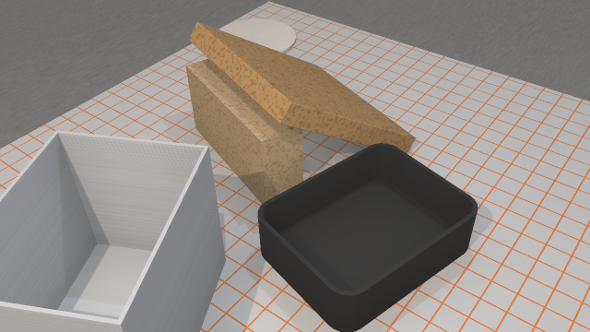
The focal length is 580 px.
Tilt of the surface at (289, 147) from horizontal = 90 degrees
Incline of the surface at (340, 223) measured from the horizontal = 0 degrees
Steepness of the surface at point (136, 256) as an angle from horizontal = 0 degrees
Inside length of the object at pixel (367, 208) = 13 cm
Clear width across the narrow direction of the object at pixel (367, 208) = 10 cm
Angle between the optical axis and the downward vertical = 50 degrees
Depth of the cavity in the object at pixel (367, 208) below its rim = 4 cm
